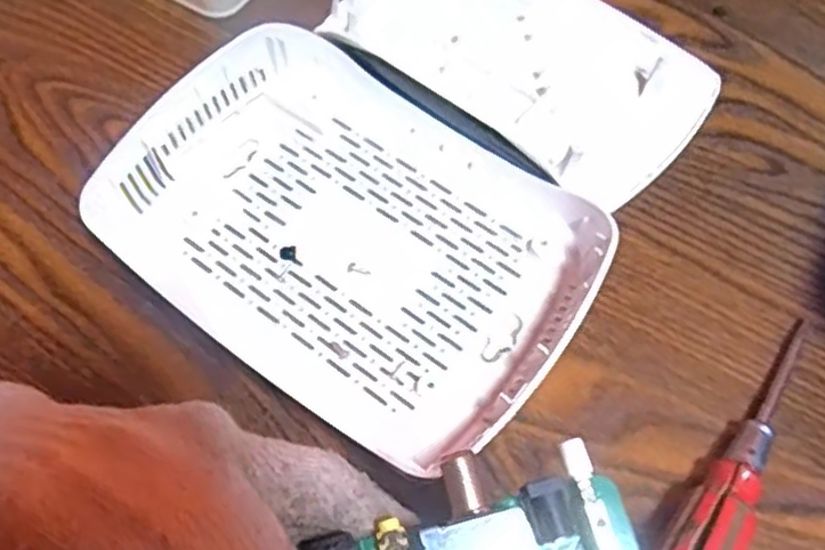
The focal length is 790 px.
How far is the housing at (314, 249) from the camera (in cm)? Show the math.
Opposite edges: (148, 110), (547, 374)
Actual size ≈ 18.7 cm
Apparent size = √((547 - 148)² + (374 - 110)²) = 478 px
Depth = focal length × actual size / apparent size = 790 × 18.7 / 478 = 30.9 cm
